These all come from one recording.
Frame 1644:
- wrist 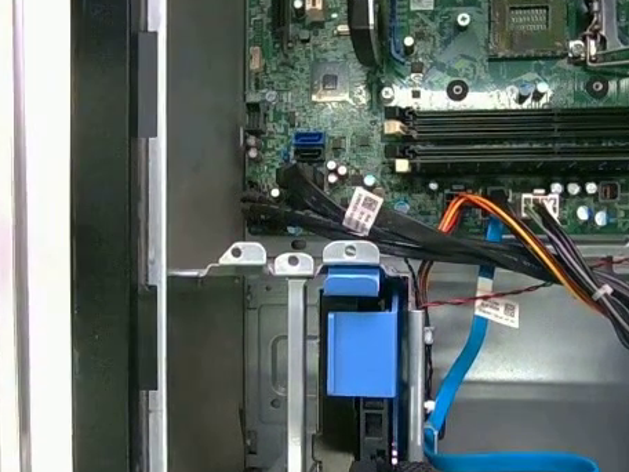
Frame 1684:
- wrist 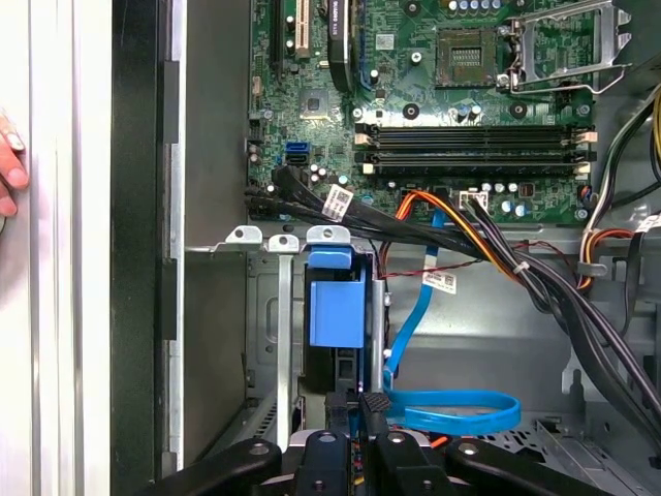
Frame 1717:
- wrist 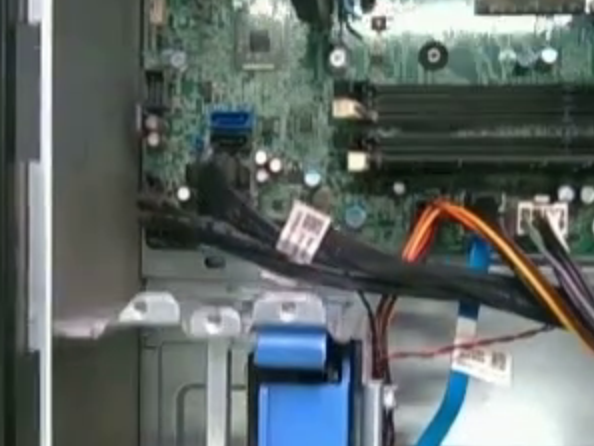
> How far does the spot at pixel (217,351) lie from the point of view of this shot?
about 19.4 centimetres
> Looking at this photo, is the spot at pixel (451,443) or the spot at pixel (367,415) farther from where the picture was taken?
the spot at pixel (451,443)
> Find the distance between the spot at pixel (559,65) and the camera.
about 32.5 centimetres
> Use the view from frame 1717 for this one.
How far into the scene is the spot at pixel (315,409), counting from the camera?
about 18.9 centimetres
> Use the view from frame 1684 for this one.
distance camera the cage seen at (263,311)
about 32.4 centimetres
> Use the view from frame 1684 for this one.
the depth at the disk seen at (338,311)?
about 16.3 centimetres
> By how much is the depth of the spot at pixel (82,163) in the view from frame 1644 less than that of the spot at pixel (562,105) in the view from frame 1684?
11.4 centimetres
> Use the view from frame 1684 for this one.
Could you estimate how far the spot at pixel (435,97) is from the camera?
about 29.5 centimetres
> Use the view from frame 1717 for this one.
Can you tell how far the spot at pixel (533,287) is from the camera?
about 27.1 centimetres
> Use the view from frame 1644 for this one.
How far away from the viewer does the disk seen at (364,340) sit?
about 16.7 centimetres
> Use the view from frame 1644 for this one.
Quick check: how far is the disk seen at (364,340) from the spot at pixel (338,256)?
about 2.7 centimetres
